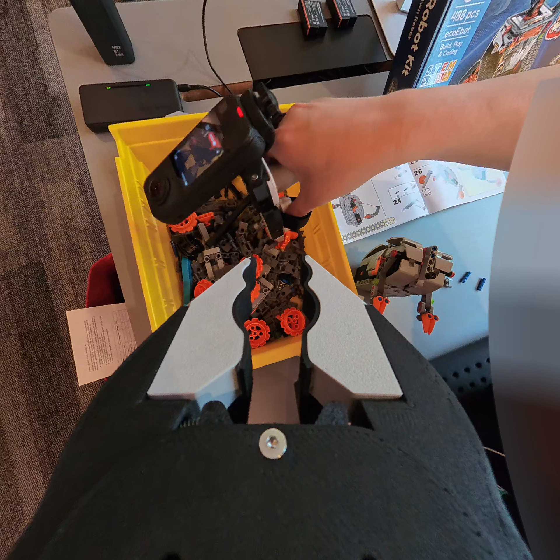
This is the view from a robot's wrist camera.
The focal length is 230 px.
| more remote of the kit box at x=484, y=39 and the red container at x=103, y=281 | The red container. |
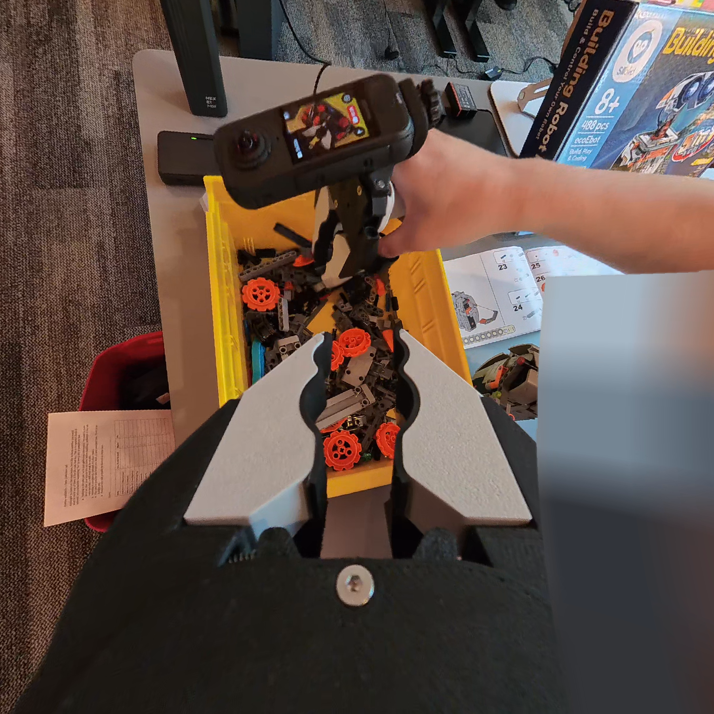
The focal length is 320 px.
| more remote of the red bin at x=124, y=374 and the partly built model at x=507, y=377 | The red bin. |
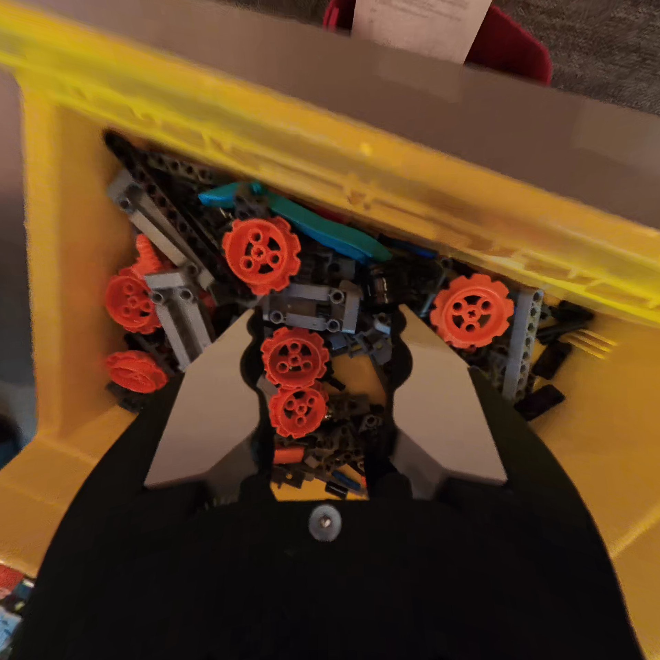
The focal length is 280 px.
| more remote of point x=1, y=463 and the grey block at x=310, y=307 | Point x=1, y=463. |
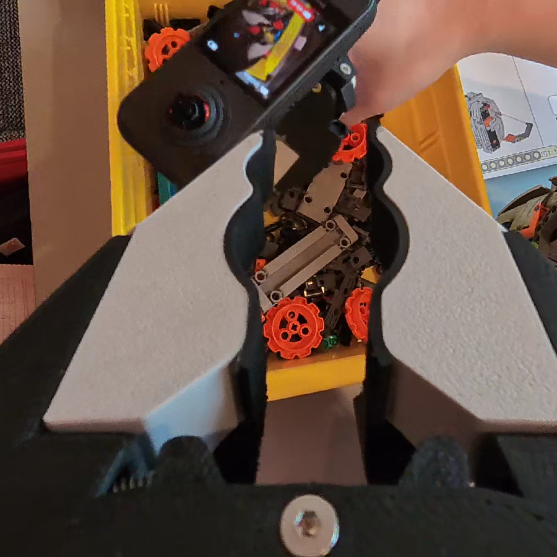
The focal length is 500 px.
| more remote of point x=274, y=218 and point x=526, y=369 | Point x=274, y=218. |
